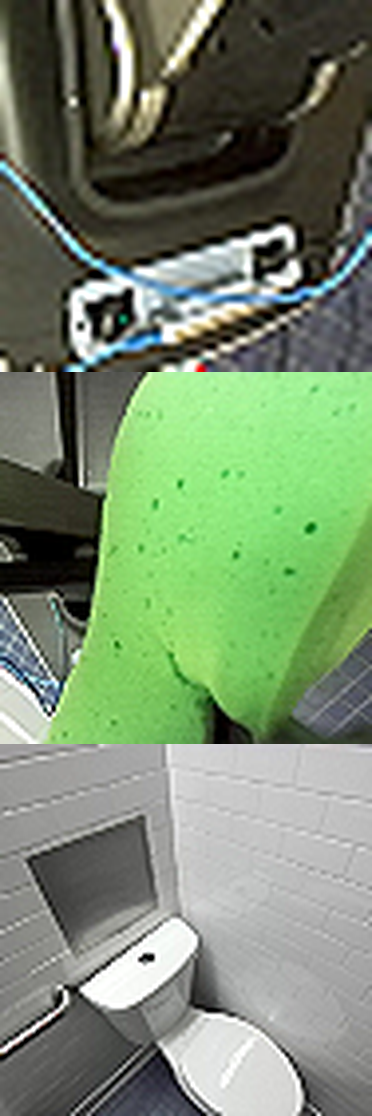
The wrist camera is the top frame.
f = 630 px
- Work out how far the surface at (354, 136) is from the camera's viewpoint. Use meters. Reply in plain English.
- From where the picture was taken, the surface at (354, 136) is about 0.609 meters away.
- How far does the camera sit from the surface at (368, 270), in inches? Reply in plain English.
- Relative to the camera, the surface at (368, 270) sits at a depth of 48.9 inches.
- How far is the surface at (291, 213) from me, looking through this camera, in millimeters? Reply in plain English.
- The surface at (291, 213) appears at a camera distance of 562 millimeters.
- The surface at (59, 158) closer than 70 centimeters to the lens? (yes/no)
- Yes.
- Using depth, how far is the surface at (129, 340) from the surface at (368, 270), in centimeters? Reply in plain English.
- Measured point to point, the surface at (129, 340) and the surface at (368, 270) are 87.6 centimeters apart.
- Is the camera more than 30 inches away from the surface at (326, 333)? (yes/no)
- Yes.
